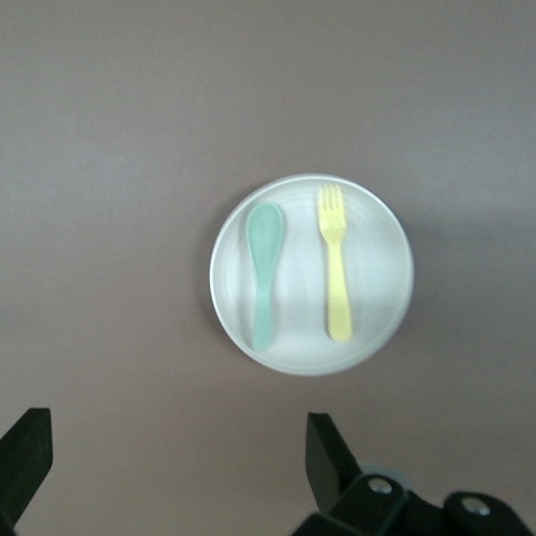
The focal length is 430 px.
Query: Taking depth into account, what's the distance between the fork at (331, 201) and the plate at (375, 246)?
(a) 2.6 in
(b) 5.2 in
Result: (a)
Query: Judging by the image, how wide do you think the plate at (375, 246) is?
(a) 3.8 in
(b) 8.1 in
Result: (b)
